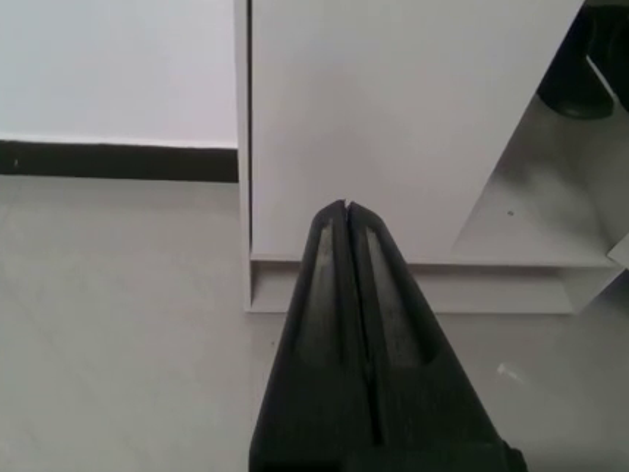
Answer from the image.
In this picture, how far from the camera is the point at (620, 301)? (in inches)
~25.6 inches

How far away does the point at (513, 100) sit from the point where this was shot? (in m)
~0.355 metres

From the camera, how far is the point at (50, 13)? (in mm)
~509 millimetres

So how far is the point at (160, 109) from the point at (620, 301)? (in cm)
~66.0 centimetres

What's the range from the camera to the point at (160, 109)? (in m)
~0.601 metres

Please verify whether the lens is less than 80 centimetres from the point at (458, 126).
Yes

